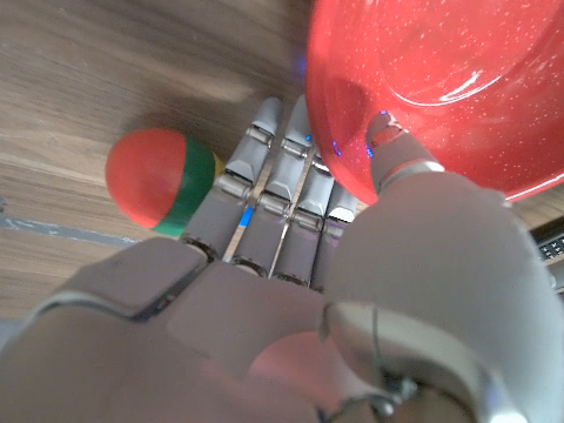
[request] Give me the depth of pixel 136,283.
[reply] Approximately 6.4cm.
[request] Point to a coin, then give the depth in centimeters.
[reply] This photo doesn't show any coin.
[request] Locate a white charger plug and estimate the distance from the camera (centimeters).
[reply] This image doesn't seem to have a white charger plug in it.
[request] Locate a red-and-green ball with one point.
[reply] 160,176
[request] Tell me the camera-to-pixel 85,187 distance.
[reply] About 20.8cm.
